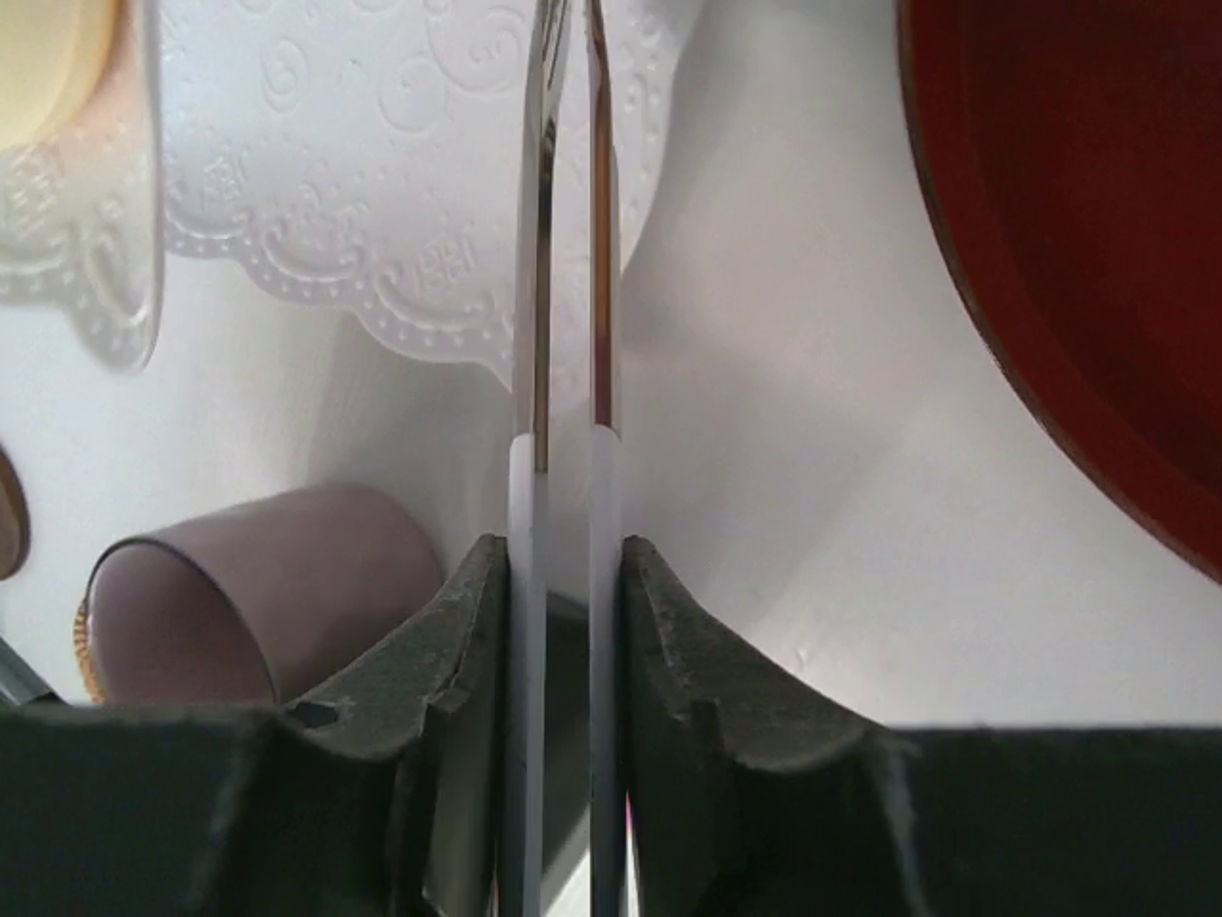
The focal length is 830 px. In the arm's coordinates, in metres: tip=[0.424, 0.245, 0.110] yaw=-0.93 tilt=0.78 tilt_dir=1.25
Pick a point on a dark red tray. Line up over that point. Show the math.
Dark red tray: at (1146, 132)
Going straight down, the gripper lands at: (745, 432)
Error right in the picture: about 0.085 m
Error up in the picture: about 0.077 m
Picture right, in the arm's axes = (cos(yaw), sin(yaw)) = (cos(-0.93), sin(-0.93)) = (0.598, -0.802)
Picture up, in the arm's axes = (-sin(yaw), cos(yaw)) = (0.802, 0.598)
Move = error right * picture right + error up * picture up = 0.085 * (0.598, -0.802) + 0.077 * (0.802, 0.598) = (0.113, -0.022) m
Goal = tip + move = (0.424, 0.245) + (0.113, -0.022) = (0.537, 0.223) m
Distance to move = sqrt(0.113^2 + (-0.022)^2) = 0.115 m
Lined up to begin with (within 0.02 m)? 0.115 >= 0.02, so no
